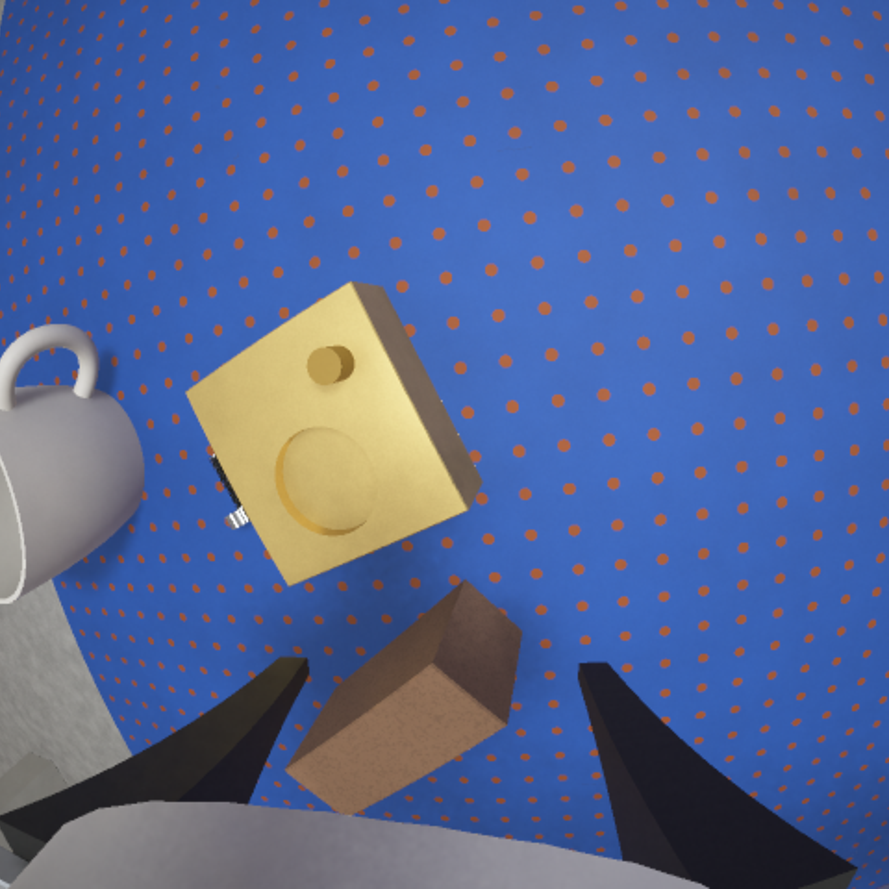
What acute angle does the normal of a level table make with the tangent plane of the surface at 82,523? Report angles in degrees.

3

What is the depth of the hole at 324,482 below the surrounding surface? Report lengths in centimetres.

0.6

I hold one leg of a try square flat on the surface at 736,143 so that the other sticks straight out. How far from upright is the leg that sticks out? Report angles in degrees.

0

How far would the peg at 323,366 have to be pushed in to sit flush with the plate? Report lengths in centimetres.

1.1

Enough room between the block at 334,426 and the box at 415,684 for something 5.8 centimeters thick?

No

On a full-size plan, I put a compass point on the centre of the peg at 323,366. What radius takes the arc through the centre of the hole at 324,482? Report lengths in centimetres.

4.2

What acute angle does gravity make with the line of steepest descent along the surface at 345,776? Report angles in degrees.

90

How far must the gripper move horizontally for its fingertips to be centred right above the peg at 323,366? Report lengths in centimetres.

8.3

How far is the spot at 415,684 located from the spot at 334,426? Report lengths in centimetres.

8.9

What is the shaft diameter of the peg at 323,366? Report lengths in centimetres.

1.2

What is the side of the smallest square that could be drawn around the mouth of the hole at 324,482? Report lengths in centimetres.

3.9

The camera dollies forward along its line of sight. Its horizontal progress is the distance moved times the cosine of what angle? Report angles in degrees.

72

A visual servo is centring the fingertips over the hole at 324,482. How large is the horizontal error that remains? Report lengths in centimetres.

6.0

